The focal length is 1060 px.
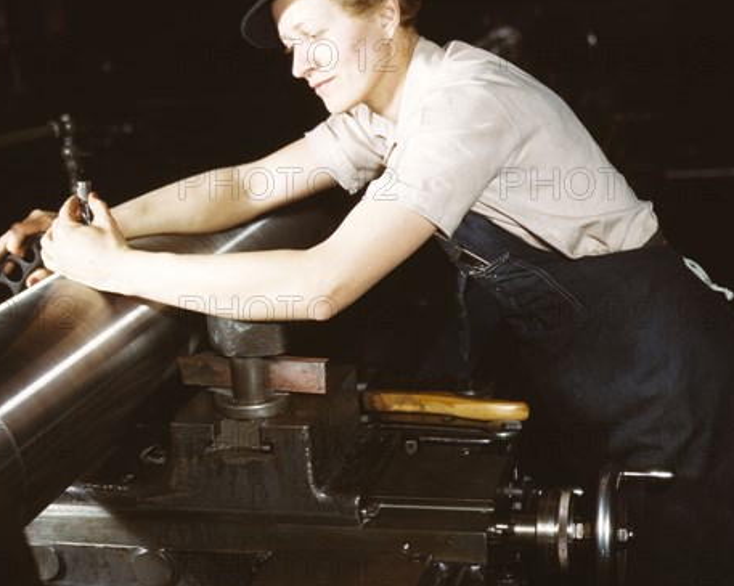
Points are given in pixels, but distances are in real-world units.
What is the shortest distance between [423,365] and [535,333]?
806mm

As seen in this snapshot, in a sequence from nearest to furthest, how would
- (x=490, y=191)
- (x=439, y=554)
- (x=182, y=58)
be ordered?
1. (x=439, y=554)
2. (x=490, y=191)
3. (x=182, y=58)

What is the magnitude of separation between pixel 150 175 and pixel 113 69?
1265mm

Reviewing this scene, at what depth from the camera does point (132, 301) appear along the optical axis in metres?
1.43

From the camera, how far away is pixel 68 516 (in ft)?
4.22

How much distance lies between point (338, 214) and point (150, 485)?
0.92 meters

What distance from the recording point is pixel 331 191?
6.92ft

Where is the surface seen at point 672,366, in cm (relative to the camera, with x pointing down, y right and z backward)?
(12, 48, -167)

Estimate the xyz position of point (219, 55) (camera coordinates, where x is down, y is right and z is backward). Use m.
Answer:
(-1.06, -0.66, -4.72)

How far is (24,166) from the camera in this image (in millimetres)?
3108

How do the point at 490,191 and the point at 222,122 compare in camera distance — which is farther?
the point at 222,122

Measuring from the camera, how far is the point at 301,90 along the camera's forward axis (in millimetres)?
4130

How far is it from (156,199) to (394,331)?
1.11 metres

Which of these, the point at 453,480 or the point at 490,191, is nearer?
the point at 453,480

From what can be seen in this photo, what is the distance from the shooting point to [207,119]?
13.6 feet

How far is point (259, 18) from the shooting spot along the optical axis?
166 centimetres

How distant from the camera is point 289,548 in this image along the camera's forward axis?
1240 millimetres

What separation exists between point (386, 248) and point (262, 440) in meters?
0.31

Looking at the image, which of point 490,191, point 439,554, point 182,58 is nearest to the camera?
point 439,554

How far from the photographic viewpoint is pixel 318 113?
3927 millimetres

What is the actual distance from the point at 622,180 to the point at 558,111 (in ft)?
0.56

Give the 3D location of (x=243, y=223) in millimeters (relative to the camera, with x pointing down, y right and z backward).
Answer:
(-124, -222, -1900)

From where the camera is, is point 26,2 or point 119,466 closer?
point 119,466
